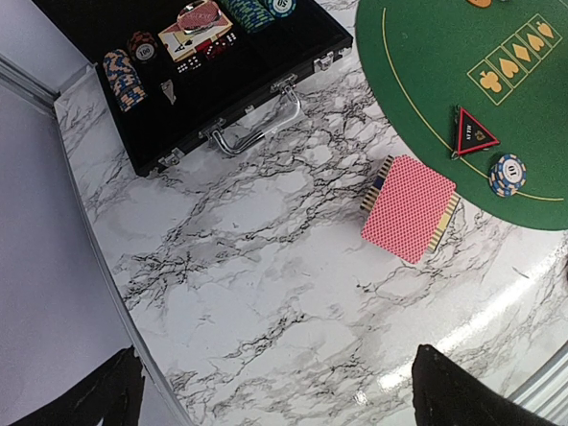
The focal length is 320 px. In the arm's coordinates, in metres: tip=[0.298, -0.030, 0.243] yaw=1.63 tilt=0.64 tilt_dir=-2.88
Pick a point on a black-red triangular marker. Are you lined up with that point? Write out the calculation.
Black-red triangular marker: at (474, 137)
Where the gripper would land, going straight down: (310, 298)
Offset right in the image ≈ 0.195 m
Offset up in the image ≈ 0.164 m
Image right, in the arm's axes = (cos(yaw), sin(yaw)) = (cos(1.63), sin(1.63)) = (-0.059, 0.998)
Image up, in the arm's axes = (-sin(yaw), cos(yaw)) = (-0.998, -0.059)
Move = offset right × image right + offset up × image up = 0.195 × (-0.059, 0.998) + 0.164 × (-0.998, -0.059) = (-0.175, 0.185) m
New position = tip + move = (0.298, -0.030) + (-0.175, 0.185) = (0.123, 0.155) m
Length of the move = √((-0.175)² + 0.185²) = 0.255 m
Lined up (within 0.02 m)? 0.255 ≥ 0.02, so no
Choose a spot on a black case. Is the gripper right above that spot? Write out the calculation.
Black case: at (97, 4)
Where the gripper would land, going straight down: (310, 298)
Offset right in the image ≈ -0.239 m
Offset up in the image ≈ 0.344 m
Image right, in the arm's axes = (cos(yaw), sin(yaw)) = (cos(1.63), sin(1.63)) = (-0.059, 0.998)
Image up, in the arm's axes = (-sin(yaw), cos(yaw)) = (-0.998, -0.059)
Move = offset right × image right + offset up × image up = -0.239 × (-0.059, 0.998) + 0.344 × (-0.998, -0.059) = (-0.329, -0.259) m
New position = tip + move = (0.298, -0.030) + (-0.329, -0.259) = (-0.031, -0.289) m
Length of the move = √((-0.329)² + (-0.259)²) = 0.419 m
Lined up (within 0.02 m)? 0.419 ≥ 0.02, so no
